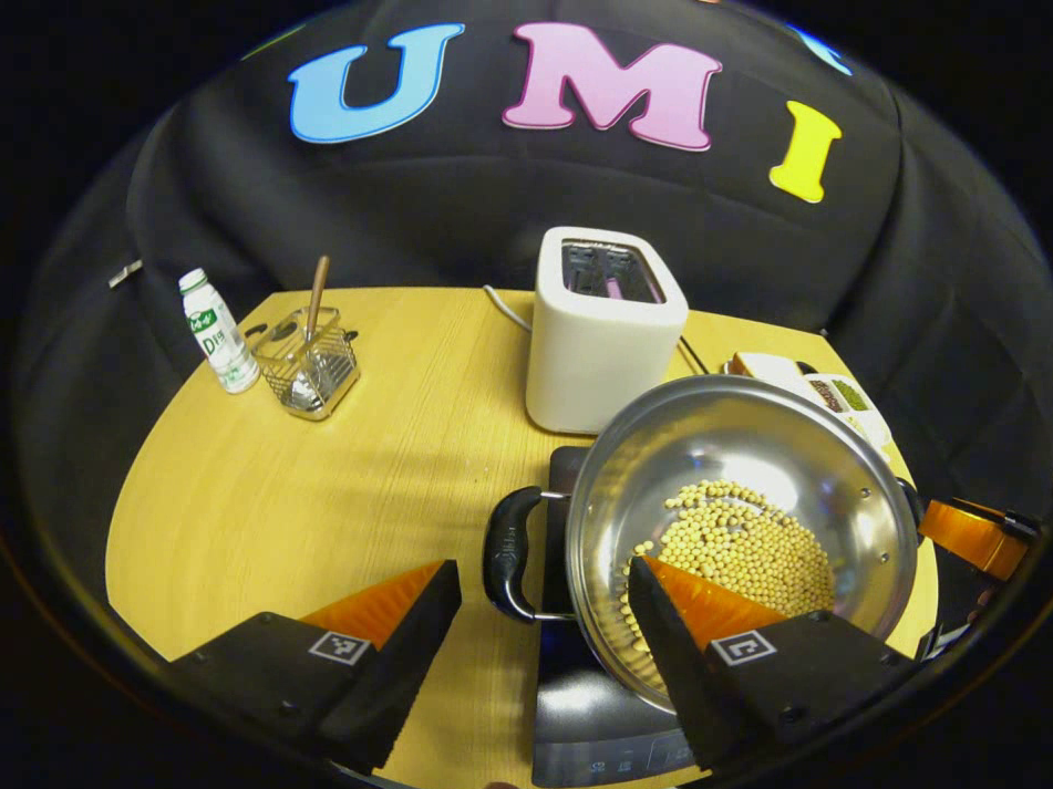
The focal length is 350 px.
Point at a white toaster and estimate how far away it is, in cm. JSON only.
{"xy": [611, 305], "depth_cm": 25.4}
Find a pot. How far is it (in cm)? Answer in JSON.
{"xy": [714, 427], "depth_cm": 25.9}
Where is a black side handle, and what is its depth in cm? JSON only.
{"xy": [507, 546], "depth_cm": 15.0}
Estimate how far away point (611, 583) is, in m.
0.193
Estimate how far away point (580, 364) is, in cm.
28.5
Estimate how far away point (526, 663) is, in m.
0.196
